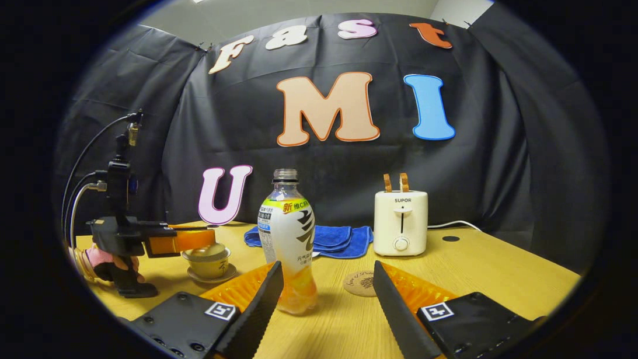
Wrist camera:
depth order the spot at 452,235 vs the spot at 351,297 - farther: spot at 452,235
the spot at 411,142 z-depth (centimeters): 50.7
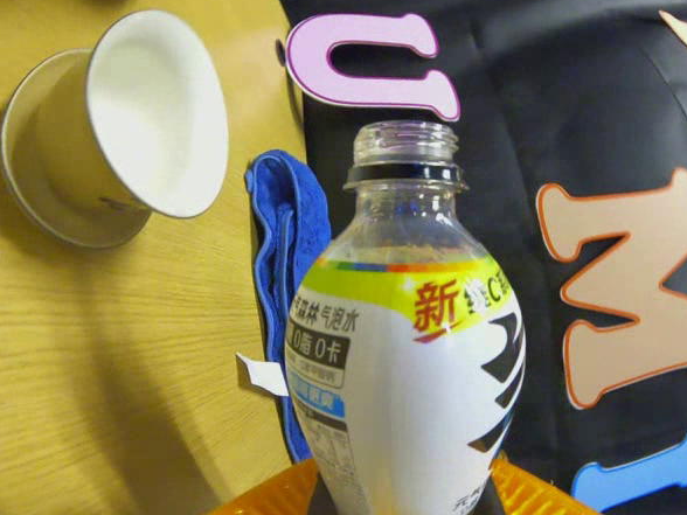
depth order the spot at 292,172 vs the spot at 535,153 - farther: spot at 535,153
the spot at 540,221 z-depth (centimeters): 42.1
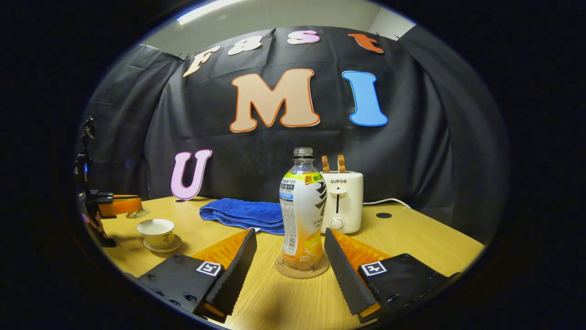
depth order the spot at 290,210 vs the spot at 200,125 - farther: spot at 200,125
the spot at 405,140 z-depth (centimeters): 41.5
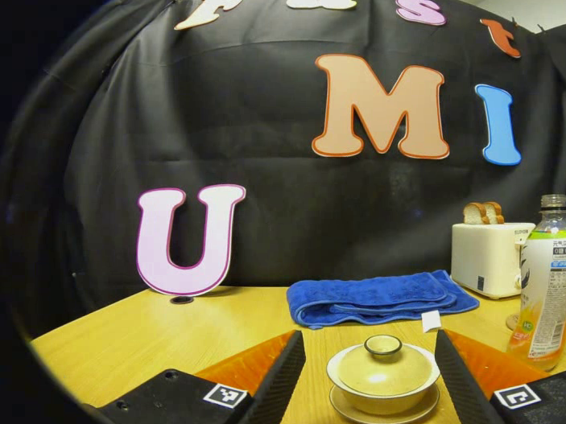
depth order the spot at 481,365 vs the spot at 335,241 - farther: spot at 335,241
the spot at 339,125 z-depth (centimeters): 55.8
